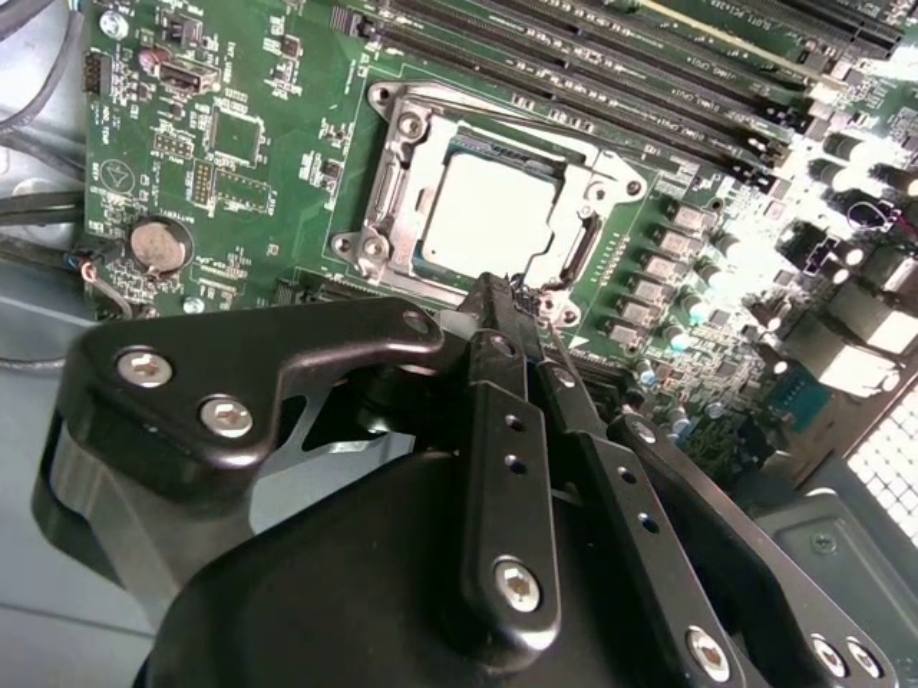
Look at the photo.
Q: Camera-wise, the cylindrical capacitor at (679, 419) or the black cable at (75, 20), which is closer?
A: The black cable.
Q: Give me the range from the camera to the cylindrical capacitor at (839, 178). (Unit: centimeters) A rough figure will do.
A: 19 cm.
